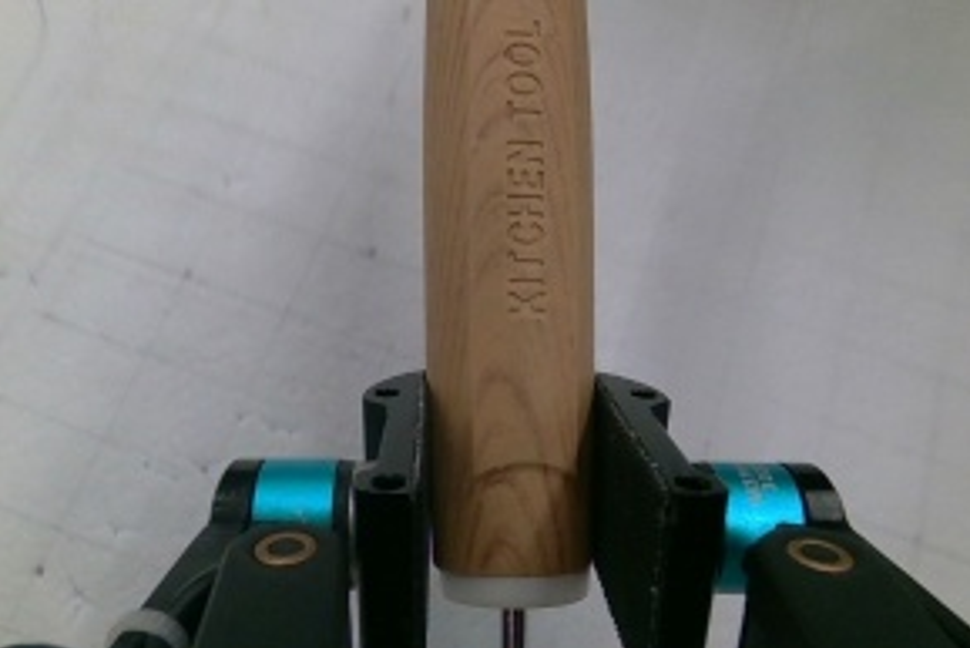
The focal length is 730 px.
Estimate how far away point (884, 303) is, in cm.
17.2
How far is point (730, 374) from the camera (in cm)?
16.3
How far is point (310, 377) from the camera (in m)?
0.155
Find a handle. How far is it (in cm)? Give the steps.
Location: (505, 45)
Edge pixels: (427, 303), (592, 303)
Size in the image = 592 - 427 = 165 px
Physical size ~ 2.3 cm
Distance = focal length * physical size / size in the image = 730 * 2.3 / 165 = 10.2 cm
